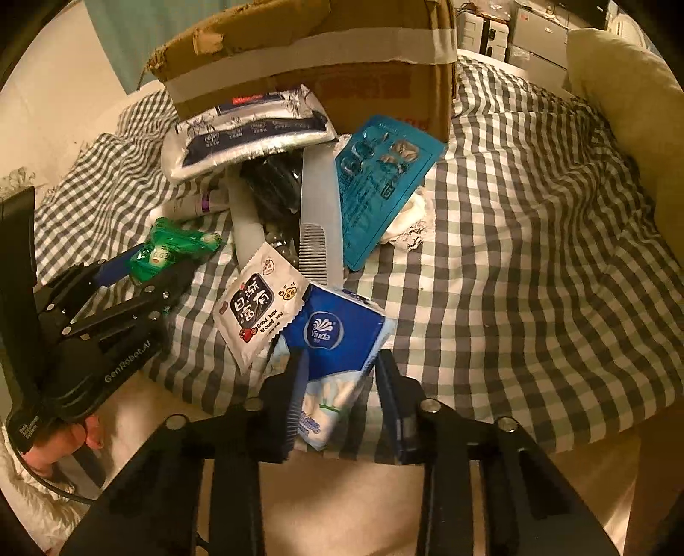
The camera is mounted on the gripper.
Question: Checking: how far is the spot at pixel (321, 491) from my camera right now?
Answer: 11 centimetres or so.

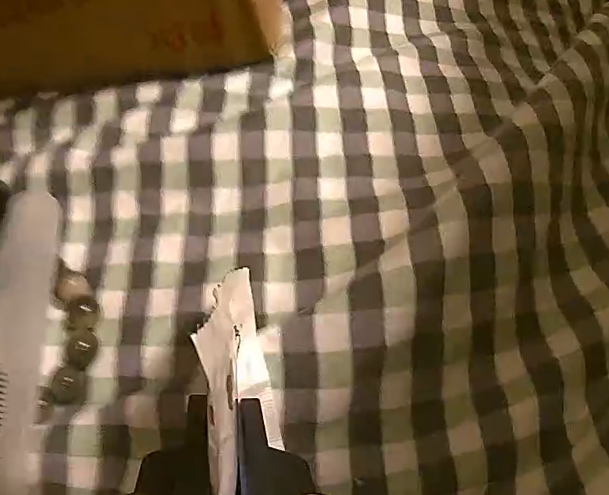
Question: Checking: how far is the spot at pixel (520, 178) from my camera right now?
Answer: 14 centimetres or so.

